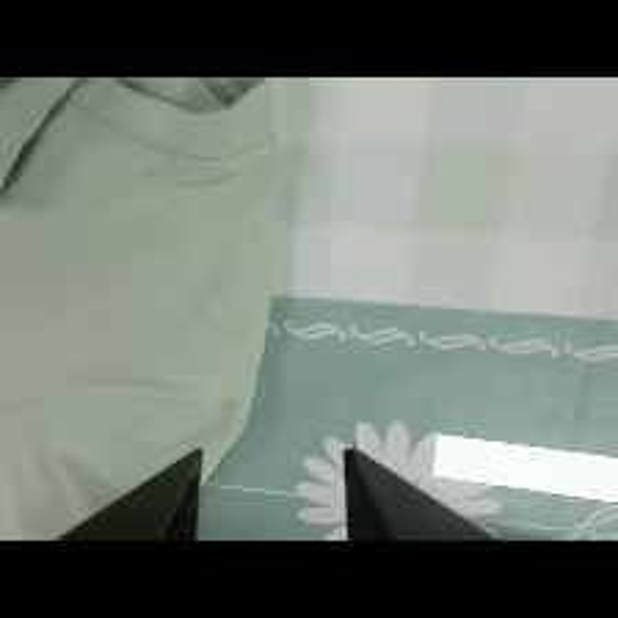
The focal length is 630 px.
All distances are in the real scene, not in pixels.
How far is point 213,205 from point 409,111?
106mm

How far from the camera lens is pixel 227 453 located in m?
0.397

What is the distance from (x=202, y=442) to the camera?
0.396 metres

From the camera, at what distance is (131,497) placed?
0.501 feet

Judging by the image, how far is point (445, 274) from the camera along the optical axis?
0.325 metres

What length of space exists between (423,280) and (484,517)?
15.6 centimetres

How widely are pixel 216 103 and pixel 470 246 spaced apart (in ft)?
0.471

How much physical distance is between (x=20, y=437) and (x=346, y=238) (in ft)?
0.831

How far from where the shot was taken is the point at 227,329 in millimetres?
359

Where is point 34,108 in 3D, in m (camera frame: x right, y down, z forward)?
(-0.118, -0.118, 0.319)

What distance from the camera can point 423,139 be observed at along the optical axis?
0.298 meters

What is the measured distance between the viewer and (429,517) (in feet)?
0.470

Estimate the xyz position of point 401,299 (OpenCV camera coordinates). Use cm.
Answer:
(7.0, -2.4, 33.5)

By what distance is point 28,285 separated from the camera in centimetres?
36.7

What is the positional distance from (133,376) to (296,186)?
6.01 inches

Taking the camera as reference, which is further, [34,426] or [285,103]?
[34,426]

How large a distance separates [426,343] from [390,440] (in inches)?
2.59

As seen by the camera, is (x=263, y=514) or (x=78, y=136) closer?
(x=78, y=136)

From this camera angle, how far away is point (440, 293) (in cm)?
33.0

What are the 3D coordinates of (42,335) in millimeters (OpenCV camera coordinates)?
(-136, -5, 381)
